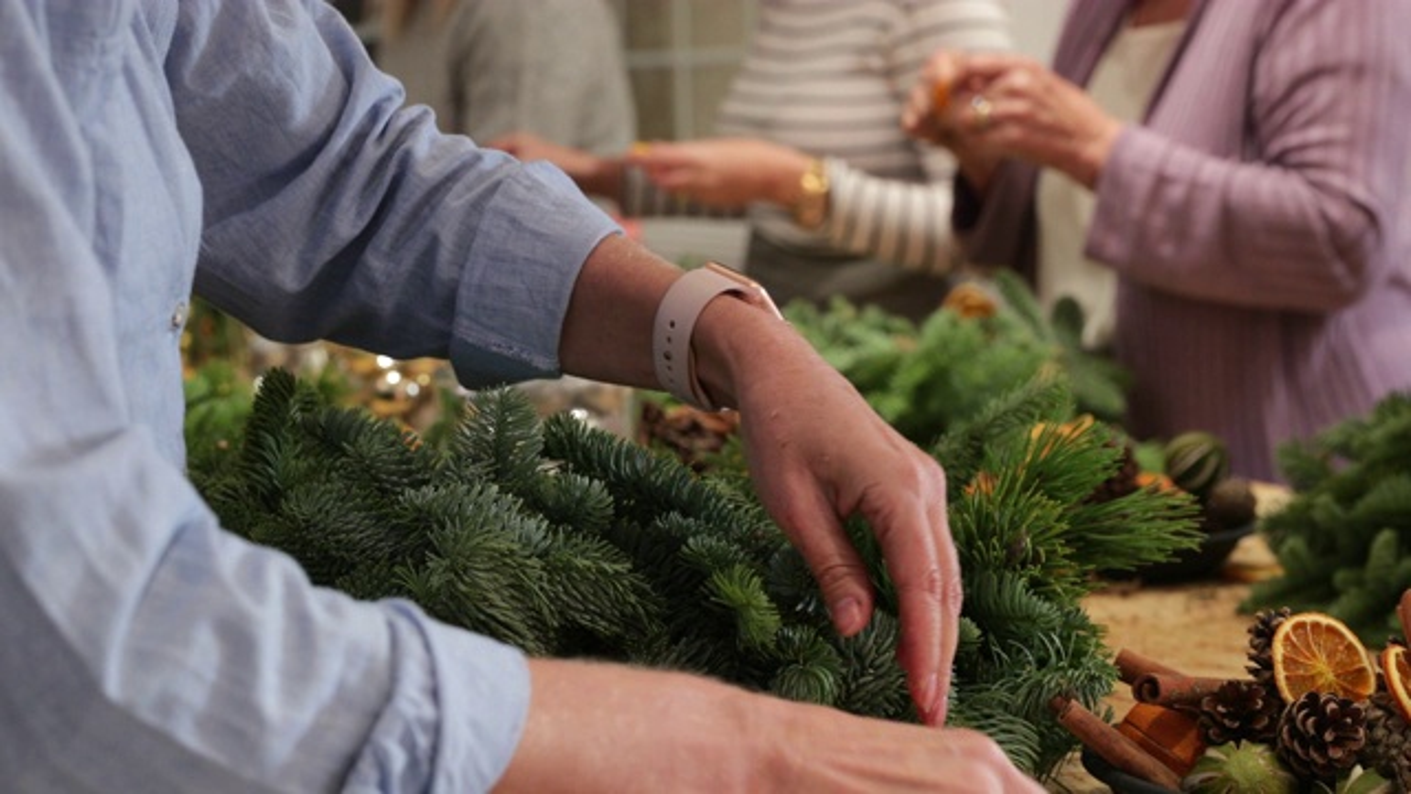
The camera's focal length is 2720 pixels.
Prompt: Estimate how far the cinnamon stick at 1173,689 lies from the dried orange slice at 1321,658 in the physical scene. Answer in cm.
Response: 7 centimetres

Prompt: Check whether the cinnamon stick at 1173,689 lies at a greater depth than point 12,492. Reply YES or NO.
Response: YES

Prompt: What's the range from the camera to the dried orange slice at 1321,658? Answer in cm.
Response: 125 centimetres

Prompt: Let me know the depth of the smartwatch at 684,325. Answer in cm.
Response: 134 centimetres

Prompt: what depth is the pine cone at 1321,735 at
Answer in cm.
Response: 119 centimetres

Prompt: quick q: the evergreen wreath at 699,548 under 240 centimetres from the cam? Reply YES or NO.
Response: YES

